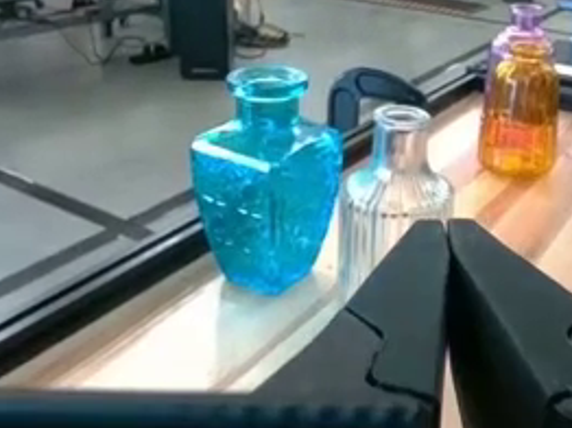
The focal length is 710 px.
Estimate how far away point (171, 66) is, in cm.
413.5
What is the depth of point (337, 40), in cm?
459.1
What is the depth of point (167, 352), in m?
0.371
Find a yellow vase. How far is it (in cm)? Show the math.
Location: (525, 84)
Endpoints: (516, 177), (525, 42)
Apparent size = √((525 - 516)² + (177 - 42)²) = 135 px
Actual size ≈ 11.5 cm
Distance from the camera = focal length × actual size / apparent size = 710 × 11.5 / 135 = 60.5 cm
